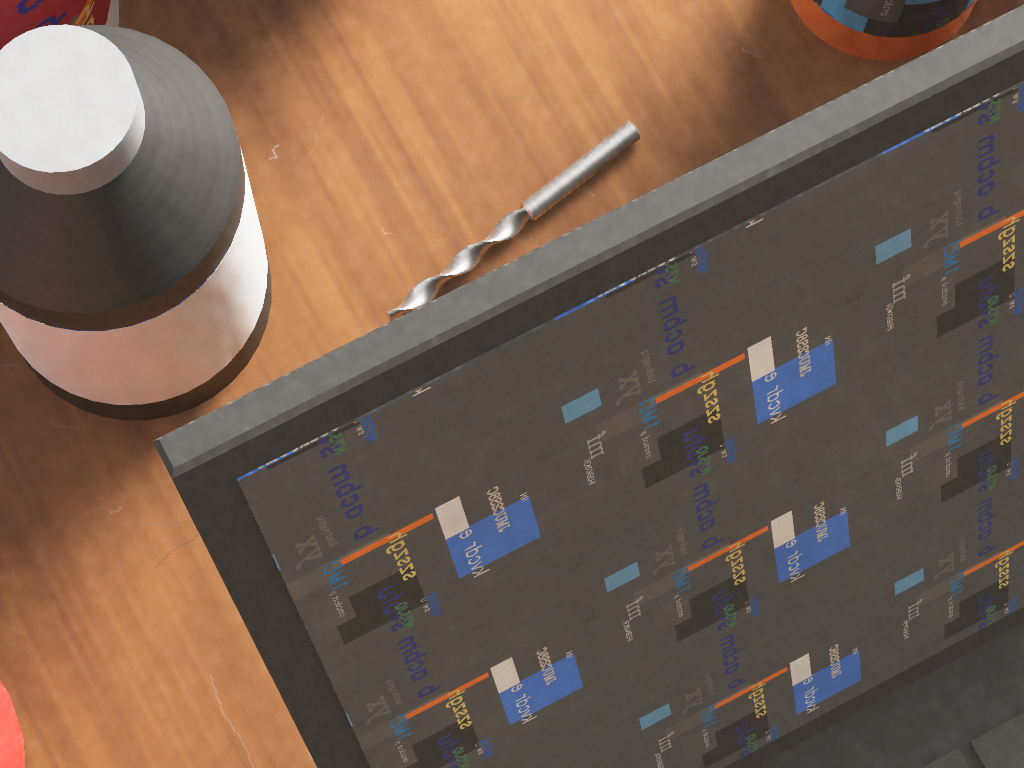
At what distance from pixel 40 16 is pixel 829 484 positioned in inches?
8.26

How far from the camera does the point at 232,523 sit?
423 mm

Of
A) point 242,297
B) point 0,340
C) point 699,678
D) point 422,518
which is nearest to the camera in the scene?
point 422,518

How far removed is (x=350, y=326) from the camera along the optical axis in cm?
62.5

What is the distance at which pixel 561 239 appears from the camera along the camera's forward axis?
0.419 m

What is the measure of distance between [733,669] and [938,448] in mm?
67

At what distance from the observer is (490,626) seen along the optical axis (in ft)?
1.591

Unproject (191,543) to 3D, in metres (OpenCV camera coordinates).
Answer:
(-0.074, 0.037, 0.611)

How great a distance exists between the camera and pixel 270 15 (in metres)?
0.645

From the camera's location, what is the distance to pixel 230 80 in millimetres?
640

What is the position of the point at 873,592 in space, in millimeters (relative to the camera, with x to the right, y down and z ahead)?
(75, 43, 548)

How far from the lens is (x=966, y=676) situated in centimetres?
59.4

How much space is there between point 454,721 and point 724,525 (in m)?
0.064

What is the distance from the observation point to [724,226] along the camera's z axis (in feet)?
1.393

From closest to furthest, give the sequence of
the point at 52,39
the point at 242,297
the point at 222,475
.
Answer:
1. the point at 222,475
2. the point at 52,39
3. the point at 242,297

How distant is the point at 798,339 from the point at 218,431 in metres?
0.109

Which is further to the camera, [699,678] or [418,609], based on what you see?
[699,678]

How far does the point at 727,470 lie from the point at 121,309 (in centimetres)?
13.2

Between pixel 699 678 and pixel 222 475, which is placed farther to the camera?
pixel 699 678

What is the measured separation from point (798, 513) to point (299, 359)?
159mm

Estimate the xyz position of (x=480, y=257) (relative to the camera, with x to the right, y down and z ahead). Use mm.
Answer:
(-7, -30, 627)

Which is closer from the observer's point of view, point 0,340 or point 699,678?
point 699,678

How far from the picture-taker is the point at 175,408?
614 millimetres
